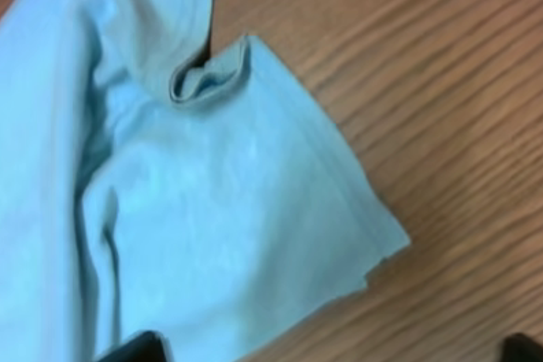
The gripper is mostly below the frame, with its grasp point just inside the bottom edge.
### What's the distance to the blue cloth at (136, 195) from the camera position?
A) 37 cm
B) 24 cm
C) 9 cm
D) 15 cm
B

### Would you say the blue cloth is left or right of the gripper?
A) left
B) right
A

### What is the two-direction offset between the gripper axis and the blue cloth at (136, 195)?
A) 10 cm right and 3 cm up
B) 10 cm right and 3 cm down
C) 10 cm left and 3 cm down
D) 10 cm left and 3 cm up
C

